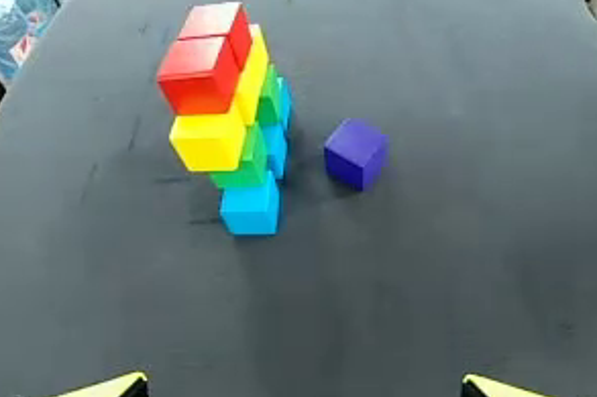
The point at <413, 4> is 0 inches above the table.
